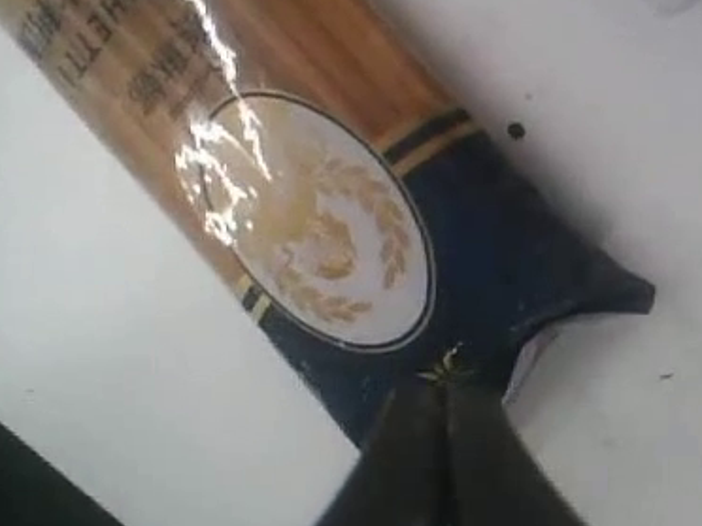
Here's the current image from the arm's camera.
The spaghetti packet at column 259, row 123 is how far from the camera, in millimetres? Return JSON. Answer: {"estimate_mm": 232}
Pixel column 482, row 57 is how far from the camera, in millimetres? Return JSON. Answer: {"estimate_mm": 236}
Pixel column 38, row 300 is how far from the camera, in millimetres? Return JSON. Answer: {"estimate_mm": 315}
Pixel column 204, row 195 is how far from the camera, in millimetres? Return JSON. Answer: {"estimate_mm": 248}
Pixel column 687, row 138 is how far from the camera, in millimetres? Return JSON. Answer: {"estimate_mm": 221}
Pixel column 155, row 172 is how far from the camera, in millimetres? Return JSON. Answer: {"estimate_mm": 256}
